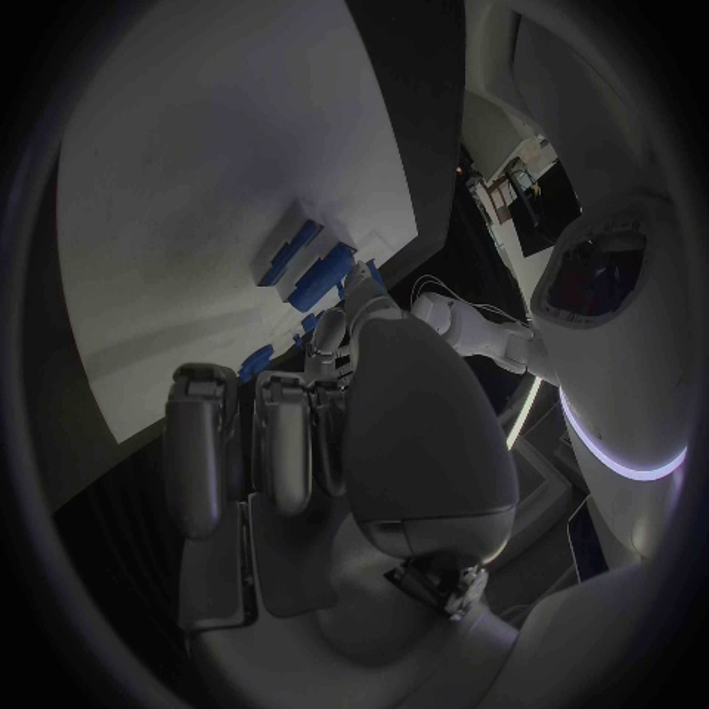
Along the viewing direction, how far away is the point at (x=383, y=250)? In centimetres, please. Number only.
28.0
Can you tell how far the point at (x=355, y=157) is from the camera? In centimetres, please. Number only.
9.6
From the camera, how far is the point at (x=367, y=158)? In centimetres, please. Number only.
10.2
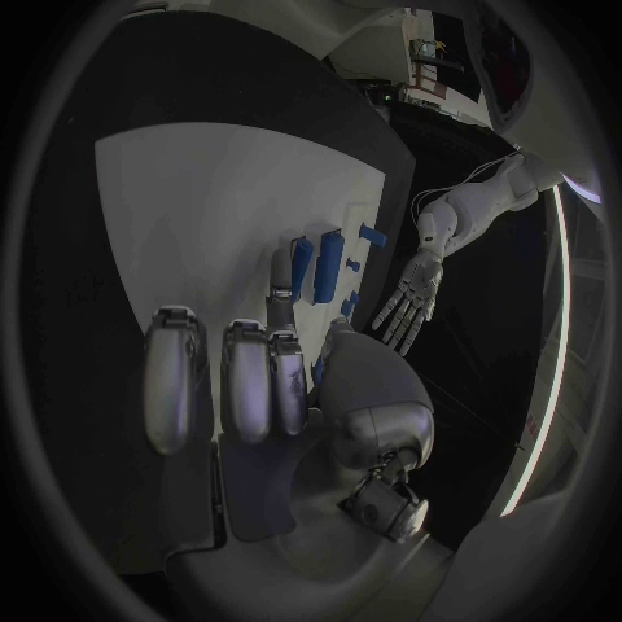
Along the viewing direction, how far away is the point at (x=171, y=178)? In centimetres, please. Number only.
6.3
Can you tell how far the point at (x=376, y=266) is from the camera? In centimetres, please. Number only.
47.9
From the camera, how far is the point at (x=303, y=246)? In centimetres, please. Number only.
14.0
